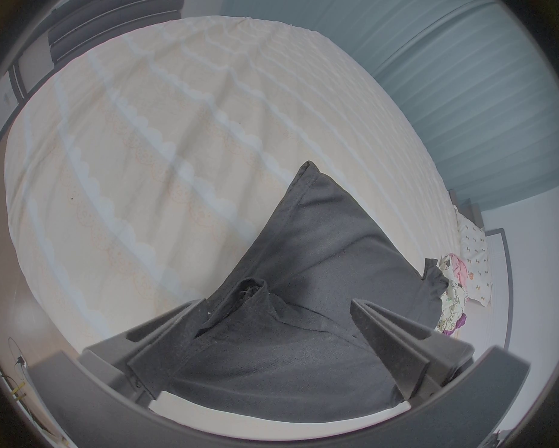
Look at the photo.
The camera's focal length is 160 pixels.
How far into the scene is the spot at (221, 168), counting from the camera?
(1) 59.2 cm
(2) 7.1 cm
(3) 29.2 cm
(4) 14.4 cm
4
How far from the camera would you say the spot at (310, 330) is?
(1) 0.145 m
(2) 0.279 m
1
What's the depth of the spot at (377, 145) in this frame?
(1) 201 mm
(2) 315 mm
2
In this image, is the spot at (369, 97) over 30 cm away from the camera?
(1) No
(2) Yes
2
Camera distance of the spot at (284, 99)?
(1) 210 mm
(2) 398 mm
1
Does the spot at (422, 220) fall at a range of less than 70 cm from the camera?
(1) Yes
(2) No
1
